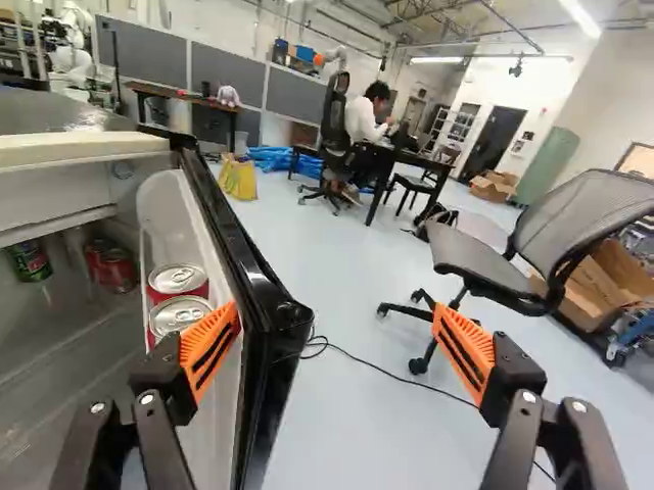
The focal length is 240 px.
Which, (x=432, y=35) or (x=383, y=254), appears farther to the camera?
(x=432, y=35)

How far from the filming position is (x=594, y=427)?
0.089 metres

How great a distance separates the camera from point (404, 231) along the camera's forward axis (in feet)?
8.921

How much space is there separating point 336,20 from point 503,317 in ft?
26.344

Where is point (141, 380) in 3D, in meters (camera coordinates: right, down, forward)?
(-0.084, 0.053, 0.103)

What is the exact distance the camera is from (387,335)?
1.316 meters

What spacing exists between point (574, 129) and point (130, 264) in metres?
7.942

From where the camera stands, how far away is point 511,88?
562.6cm

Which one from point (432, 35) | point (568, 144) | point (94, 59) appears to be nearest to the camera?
point (94, 59)

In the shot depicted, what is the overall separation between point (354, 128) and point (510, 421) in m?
2.472

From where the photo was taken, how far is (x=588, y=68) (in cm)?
457.7

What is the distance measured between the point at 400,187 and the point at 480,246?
340.0cm

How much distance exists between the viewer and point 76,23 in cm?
173.0

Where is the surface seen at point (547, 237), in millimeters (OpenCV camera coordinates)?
(909, -86, 1044)

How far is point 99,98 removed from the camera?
2.181 m

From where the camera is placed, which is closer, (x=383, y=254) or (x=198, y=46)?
(x=383, y=254)

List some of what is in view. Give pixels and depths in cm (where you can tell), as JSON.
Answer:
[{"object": "tall green cabinet", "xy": [550, 168], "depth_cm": 566.3}, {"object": "door shelf", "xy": [162, 219]}, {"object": "black mesh-backed swivel chair", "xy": [588, 219]}, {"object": "long white strip light", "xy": [578, 15], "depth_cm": 397.8}]

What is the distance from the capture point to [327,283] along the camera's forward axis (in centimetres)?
155.4
